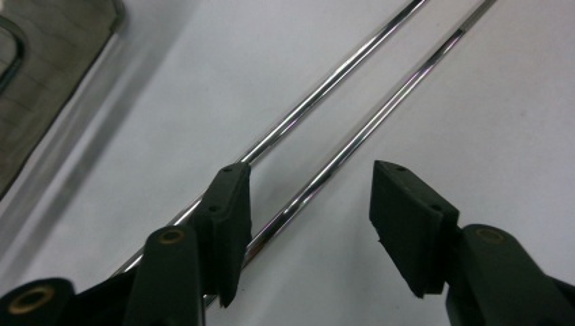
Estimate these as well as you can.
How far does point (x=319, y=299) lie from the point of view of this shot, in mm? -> 131 mm
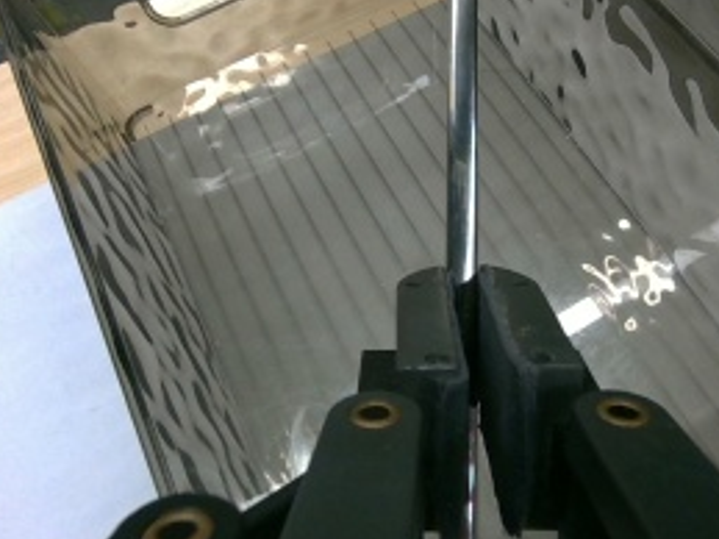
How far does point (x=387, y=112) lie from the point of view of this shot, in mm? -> 235 mm
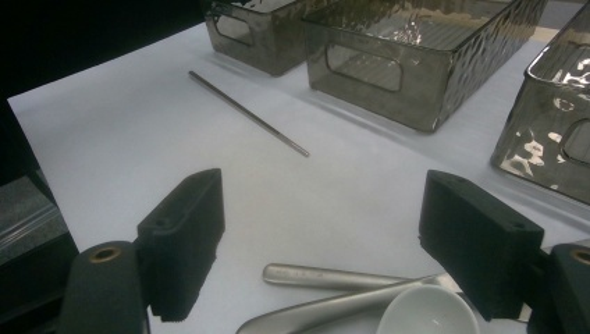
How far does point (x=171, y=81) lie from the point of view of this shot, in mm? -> 403 mm
